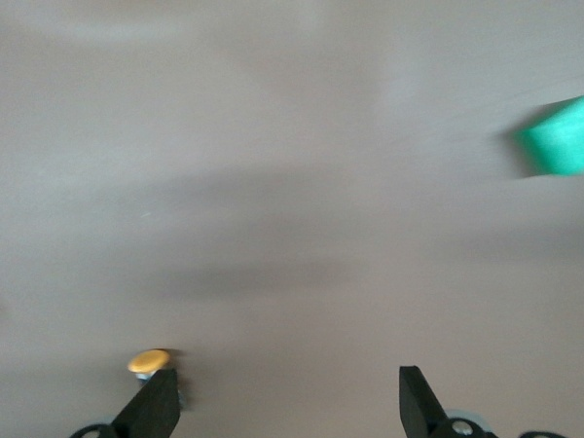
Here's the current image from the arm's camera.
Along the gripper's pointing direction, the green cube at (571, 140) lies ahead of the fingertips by 5.8 in.
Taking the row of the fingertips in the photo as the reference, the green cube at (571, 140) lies above it.
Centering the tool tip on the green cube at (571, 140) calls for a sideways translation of 8.6 in to the right.
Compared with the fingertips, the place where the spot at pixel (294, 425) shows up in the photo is lower.
